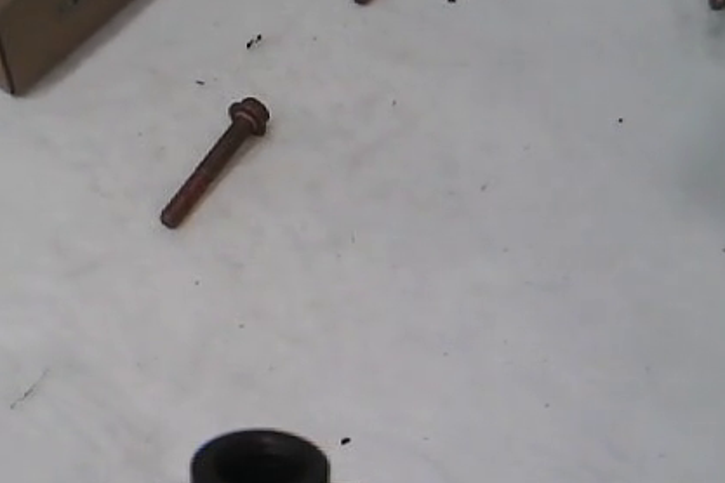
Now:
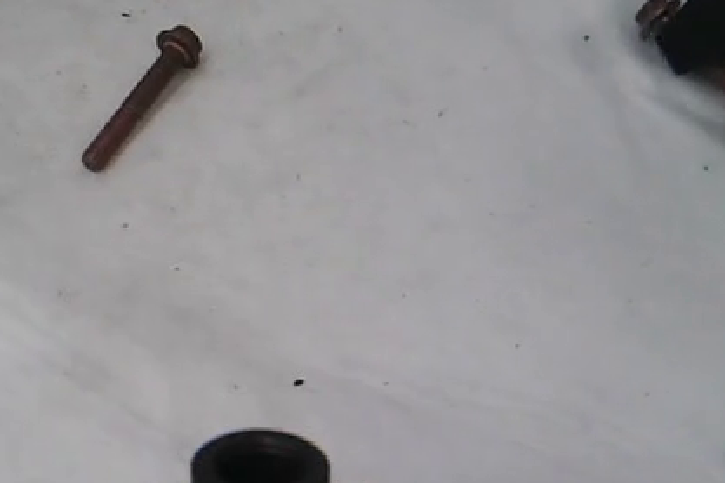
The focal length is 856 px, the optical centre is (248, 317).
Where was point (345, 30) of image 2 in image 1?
[399, 103]
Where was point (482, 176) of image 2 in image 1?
[520, 247]
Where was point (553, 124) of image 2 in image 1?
[588, 200]
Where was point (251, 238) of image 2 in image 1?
[308, 297]
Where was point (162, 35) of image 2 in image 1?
[234, 106]
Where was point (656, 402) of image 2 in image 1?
[669, 466]
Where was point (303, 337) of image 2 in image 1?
[353, 391]
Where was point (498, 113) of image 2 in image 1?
[537, 188]
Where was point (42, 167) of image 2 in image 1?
[124, 224]
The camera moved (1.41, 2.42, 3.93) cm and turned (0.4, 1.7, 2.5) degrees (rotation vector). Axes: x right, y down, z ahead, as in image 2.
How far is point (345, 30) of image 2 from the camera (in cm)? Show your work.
Same point in image 1: (399, 103)
Lens distortion: small
Corrected for the turn = (399, 103) rotated by (-0.4, -1.7, -2.5) degrees = (363, 105)
Parallax in y = 105 - 30 = 75 px
Pixels from centre = 105 - 317 = -212 px
Depth = (focal length × move down - pixels from centre × move ahead) / parallax = (856 × 2.42 - (-212) × 3.93) / 75 = (2071.52 - (-833.16)) / 75 = 2904.68 / 75 = 38.7 cm
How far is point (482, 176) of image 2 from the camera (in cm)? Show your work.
Same point in image 1: (520, 247)
Lens distortion: small
Corrected for the turn = (520, 247) rotated by (-0.4, -1.7, -2.5) degrees = (489, 242)
Parallax in y = 242 - 176 = 66 px
Pixels from centre = 242 - 317 = -75 px
Depth = (focal length × move down - pixels from centre × move ahead) / parallax = (856 × 2.42 - (-75) × 3.93) / 66 = (2071.52 - (-294.75)) / 66 = 2366.27 / 66 = 35.9 cm
